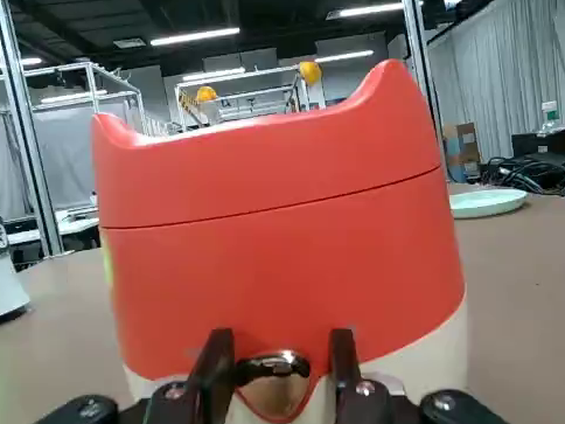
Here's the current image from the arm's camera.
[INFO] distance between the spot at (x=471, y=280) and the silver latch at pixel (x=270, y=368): 38.0 cm
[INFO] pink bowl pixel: pink bowl not found
